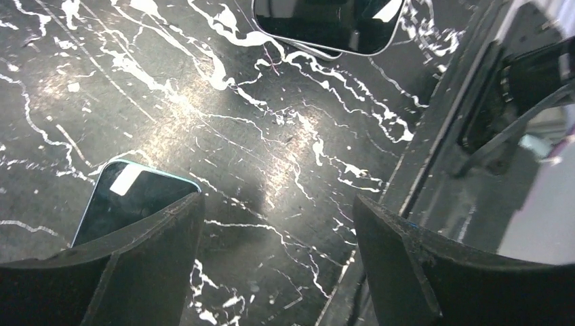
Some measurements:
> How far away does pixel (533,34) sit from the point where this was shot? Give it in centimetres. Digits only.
33.7
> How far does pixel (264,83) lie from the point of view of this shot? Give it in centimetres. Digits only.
24.4
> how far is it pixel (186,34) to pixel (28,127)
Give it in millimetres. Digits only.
127
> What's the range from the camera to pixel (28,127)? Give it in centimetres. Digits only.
19.5
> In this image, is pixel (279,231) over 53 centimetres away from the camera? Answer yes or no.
no
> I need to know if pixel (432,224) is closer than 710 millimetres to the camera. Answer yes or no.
yes
